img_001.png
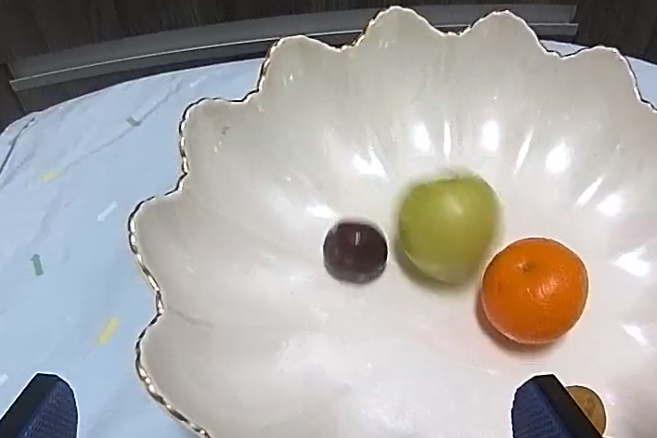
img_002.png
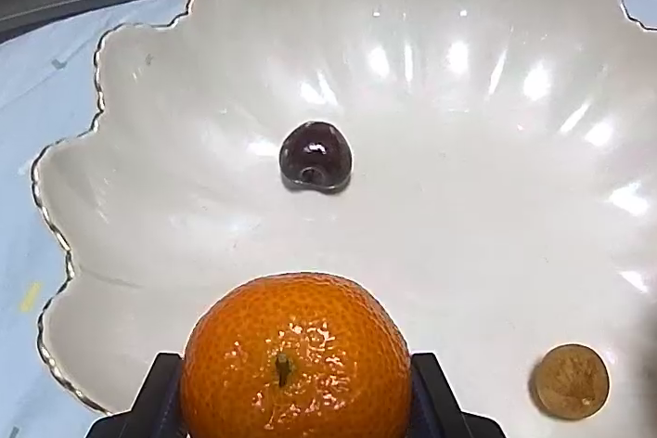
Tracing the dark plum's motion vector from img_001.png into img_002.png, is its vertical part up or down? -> Up
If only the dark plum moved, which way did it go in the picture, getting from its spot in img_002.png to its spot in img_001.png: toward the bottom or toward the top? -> Toward the bottom
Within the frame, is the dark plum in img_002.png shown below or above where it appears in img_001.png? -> Above
